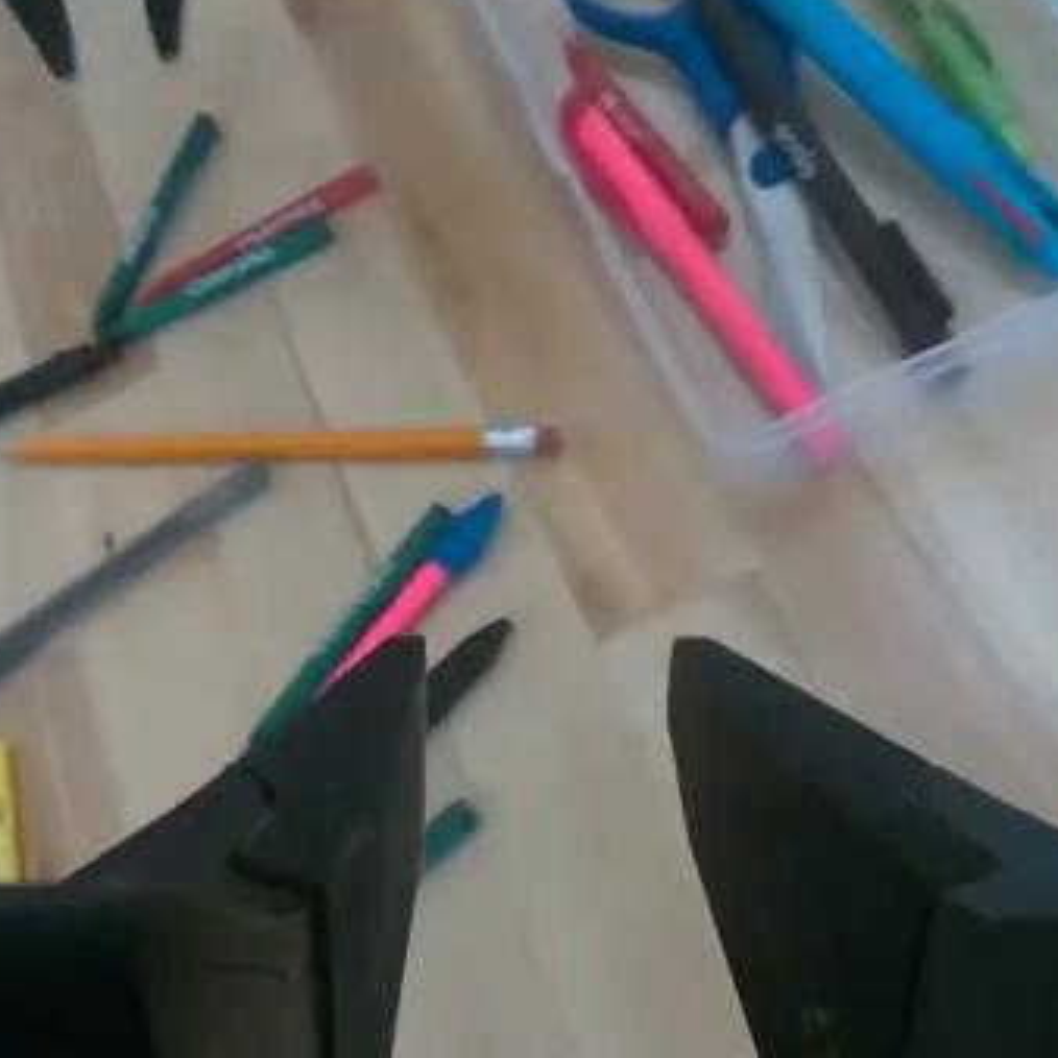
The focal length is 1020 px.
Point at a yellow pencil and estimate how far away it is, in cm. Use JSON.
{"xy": [1, 793], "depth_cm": 28.6}
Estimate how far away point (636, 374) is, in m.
0.278
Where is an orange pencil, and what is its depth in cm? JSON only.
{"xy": [502, 442], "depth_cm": 27.8}
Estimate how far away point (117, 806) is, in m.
0.281
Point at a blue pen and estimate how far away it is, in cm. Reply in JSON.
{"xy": [975, 167], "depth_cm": 25.2}
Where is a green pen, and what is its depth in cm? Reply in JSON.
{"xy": [205, 133], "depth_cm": 35.6}
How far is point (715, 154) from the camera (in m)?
0.292
